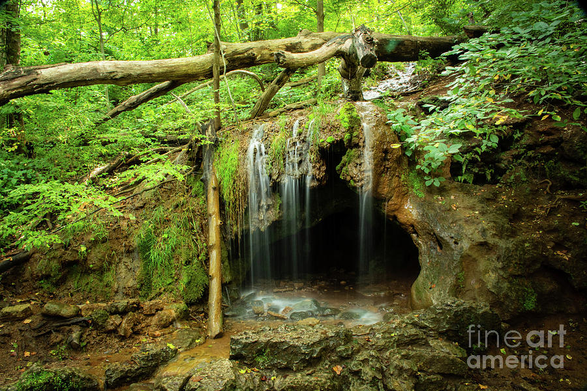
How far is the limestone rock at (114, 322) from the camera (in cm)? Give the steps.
Edges: (118, 314), (107, 332)
Actual size ≈ 31.5 cm
Size in pixels = sqrt((118 - 107)^2 + (332 - 314)^2) = 21 px
Focal length ≈ 280 px
Depth = focal length * actual size / size in pixels = 280 * 31.5 / 21 = 420.0 cm
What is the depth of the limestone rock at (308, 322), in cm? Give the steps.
Edges: (297, 321), (319, 322)
Actual size ≈ 36.5 cm
Size in pixels = sqrt((319 - 297)^2 + (322 - 321)^2) = 22 px
Depth = focal length * actual size / size in pixels = 280 * 36.5 / 22 = 464.5 cm
